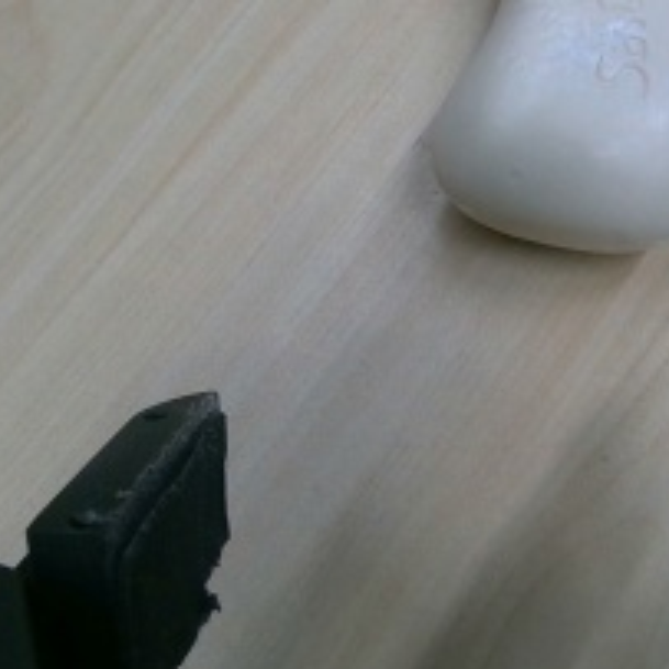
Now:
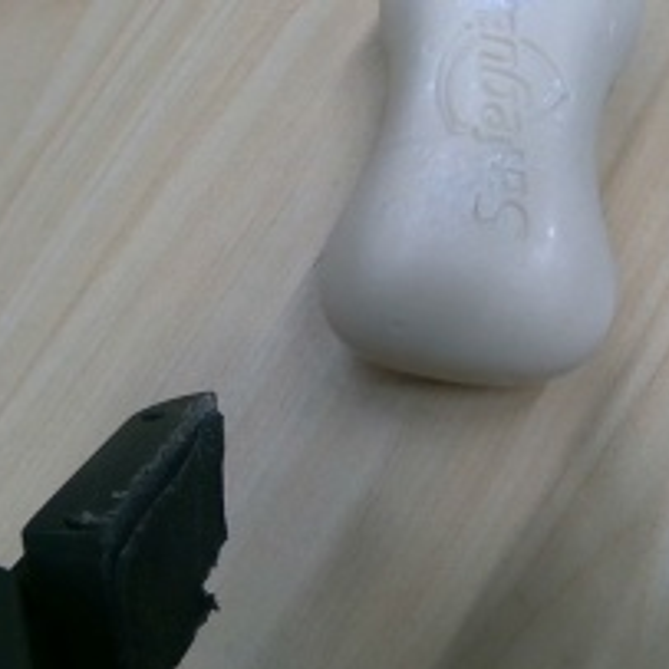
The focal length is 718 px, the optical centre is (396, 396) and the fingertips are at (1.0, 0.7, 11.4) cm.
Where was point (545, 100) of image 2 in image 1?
out of view
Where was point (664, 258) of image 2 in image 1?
out of view
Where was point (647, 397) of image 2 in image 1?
out of view
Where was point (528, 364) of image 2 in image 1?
[633, 228]
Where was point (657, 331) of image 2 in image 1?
out of view
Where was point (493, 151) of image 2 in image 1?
[616, 18]
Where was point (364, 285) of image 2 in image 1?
[485, 134]
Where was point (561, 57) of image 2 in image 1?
out of view
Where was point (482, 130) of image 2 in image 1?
[606, 1]
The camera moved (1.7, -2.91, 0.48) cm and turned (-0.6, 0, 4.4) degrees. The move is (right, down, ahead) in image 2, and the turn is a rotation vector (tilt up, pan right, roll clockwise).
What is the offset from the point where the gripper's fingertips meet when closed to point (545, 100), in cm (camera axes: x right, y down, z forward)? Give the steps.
Same point in image 1: out of view, so can't triangulate
Depth ≈ 12.1 cm
Right of the camera = (x - centre x) · depth / focal length = (545 - 396) · 12.1 / 718 = 2.5 cm
Down from the camera = (y - centre y) · depth / focal length = (100 - 396) · 12.1 / 718 = -5.0 cm
From the fingertips = (right, down, depth) - fingertips = (2.5, -5.0, 12.1) - (1.0, 0.7, 11.4) = (1.5, -5.7, 0.7) cm
Would closing now pinch that exact spot? no
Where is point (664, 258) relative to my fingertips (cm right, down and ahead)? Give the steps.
Same point in image 1: out of view, so can't triangulate
Depth ≈ 14.4 cm
Right of the camera = (x - centre x) · depth / focal length = (664 - 396) · 14.4 / 718 = 5.4 cm
Down from the camera = (y - centre y) · depth / focal length = (258 - 396) · 14.4 / 718 = -2.8 cm
From the fingertips = (right, down, depth) - fingertips = (5.4, -2.8, 14.4) - (1.0, 0.7, 11.4) = (4.4, -3.5, 3.0) cm
Would closing now pinch that exact spot? no
